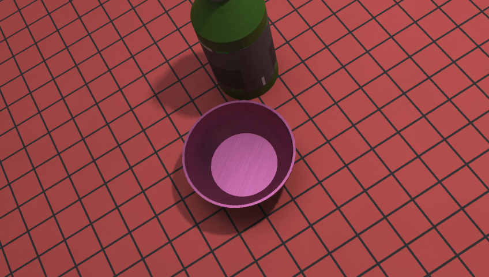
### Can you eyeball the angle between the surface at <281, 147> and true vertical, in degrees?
38

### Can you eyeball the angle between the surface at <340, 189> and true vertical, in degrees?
90

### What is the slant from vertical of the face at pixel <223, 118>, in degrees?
27

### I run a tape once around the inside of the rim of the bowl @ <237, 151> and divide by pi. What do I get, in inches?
4

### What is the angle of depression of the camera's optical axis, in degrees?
65

